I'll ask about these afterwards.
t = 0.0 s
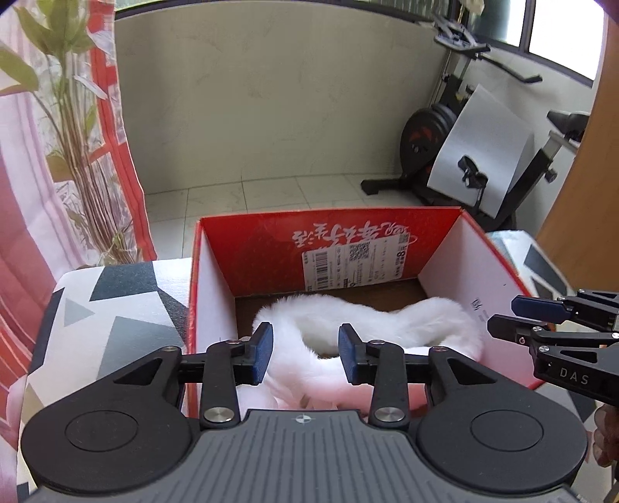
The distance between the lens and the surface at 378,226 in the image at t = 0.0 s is 30.7 centimeters.
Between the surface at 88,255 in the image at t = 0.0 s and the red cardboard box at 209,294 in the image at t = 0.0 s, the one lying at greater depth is the surface at 88,255 in the image at t = 0.0 s.
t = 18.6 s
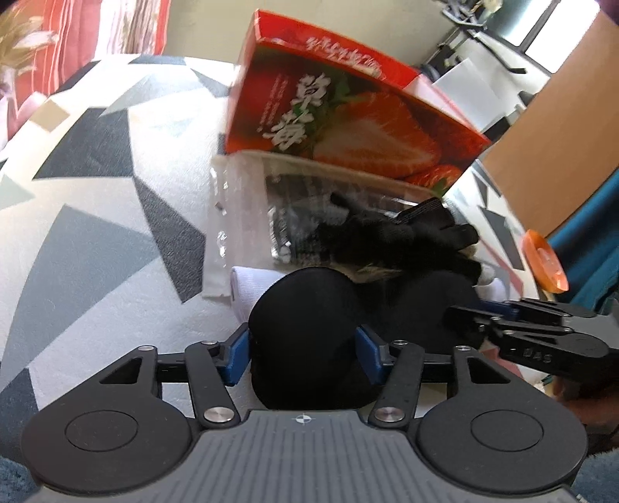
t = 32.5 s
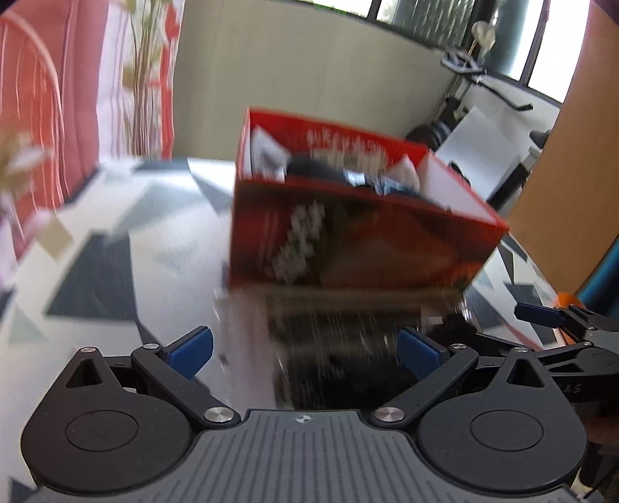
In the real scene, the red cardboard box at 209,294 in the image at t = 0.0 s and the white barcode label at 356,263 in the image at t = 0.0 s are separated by 17.5 centimeters, point to point.
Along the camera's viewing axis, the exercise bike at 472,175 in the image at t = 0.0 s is 86.1 centimeters out.
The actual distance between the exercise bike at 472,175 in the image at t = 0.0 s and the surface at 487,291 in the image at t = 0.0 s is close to 78.1 centimeters.
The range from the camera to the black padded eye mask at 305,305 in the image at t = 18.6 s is 14.7 centimeters.
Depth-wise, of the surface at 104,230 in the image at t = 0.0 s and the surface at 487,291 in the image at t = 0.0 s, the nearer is the surface at 487,291 in the image at t = 0.0 s.
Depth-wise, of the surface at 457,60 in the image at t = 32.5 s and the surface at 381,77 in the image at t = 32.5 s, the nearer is the surface at 457,60 in the image at t = 32.5 s.
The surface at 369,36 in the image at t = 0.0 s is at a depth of 111.0 centimeters.
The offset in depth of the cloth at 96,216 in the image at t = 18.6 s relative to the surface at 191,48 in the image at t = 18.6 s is -99.4 centimeters.
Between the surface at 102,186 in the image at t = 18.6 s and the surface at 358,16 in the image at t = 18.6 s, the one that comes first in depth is the surface at 102,186 in the image at t = 18.6 s.
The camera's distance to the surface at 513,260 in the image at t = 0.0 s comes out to 46.0 centimeters.
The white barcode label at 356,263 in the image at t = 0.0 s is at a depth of 33.5 centimeters.
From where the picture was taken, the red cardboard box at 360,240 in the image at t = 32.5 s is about 25.9 centimeters away.
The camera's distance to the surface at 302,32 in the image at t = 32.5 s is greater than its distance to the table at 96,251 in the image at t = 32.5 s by 89.1 centimeters.
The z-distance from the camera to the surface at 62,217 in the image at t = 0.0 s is 34.1 centimeters.
